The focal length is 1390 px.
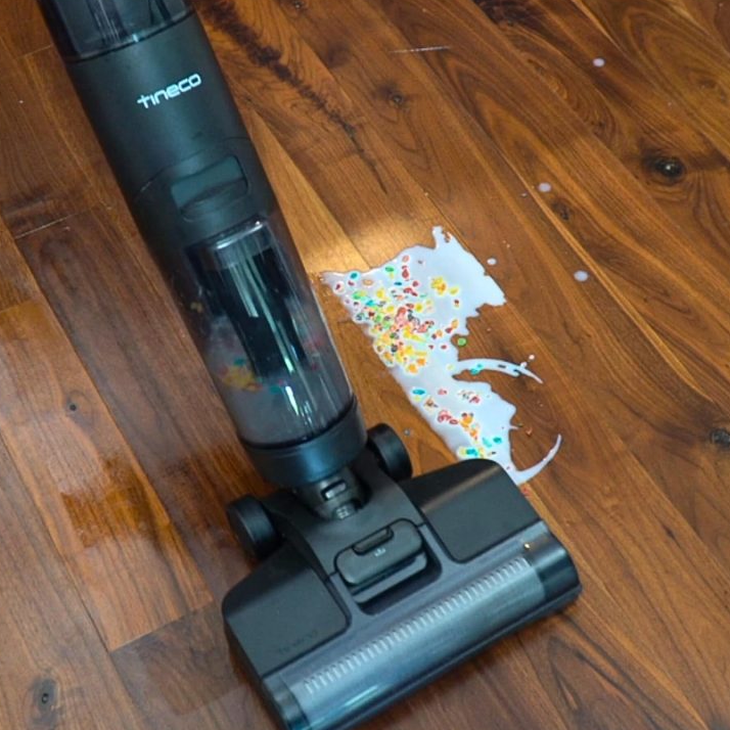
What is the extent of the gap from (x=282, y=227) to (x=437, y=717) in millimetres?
464

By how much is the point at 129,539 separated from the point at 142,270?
36cm

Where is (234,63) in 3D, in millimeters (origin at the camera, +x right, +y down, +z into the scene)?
(-171, -395, 1830)

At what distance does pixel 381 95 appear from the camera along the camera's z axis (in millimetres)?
1782

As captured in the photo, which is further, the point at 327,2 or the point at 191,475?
the point at 327,2

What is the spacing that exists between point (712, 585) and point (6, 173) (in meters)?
0.99

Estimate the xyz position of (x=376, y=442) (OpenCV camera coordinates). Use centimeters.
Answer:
(1, 7, 134)

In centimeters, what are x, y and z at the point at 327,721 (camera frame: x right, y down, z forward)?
(-3, 31, 120)

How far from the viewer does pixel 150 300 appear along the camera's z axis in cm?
160

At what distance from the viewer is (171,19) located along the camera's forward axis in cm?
110

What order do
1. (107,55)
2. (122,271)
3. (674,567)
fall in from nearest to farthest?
(107,55), (674,567), (122,271)

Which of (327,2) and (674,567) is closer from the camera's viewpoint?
(674,567)

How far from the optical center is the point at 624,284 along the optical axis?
157 centimetres

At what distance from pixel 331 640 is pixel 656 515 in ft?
1.22

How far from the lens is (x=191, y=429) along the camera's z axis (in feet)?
4.91

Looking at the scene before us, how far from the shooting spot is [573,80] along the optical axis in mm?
1777

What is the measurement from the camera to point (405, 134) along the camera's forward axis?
68.5 inches

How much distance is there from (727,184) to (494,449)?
0.47 meters

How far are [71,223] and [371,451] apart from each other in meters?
0.56

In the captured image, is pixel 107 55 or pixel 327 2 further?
pixel 327 2

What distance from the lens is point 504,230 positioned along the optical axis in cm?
163

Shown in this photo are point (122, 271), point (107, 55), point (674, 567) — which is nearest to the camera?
point (107, 55)

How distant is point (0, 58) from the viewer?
1858mm
